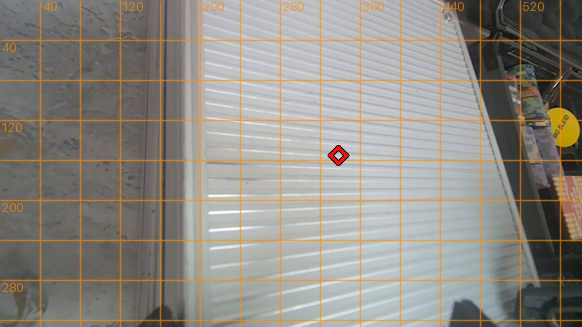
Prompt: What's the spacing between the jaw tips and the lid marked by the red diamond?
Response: Looks like 6.2 cm.

